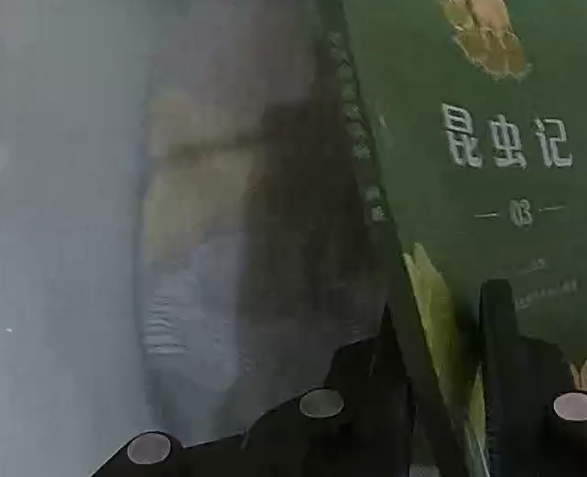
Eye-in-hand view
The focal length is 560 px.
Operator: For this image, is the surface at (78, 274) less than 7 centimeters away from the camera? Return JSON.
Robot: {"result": false}
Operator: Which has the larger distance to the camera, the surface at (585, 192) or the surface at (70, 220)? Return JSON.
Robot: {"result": "surface at (585, 192)"}
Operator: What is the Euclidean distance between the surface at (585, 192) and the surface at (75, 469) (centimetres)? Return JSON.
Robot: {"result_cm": 16.8}
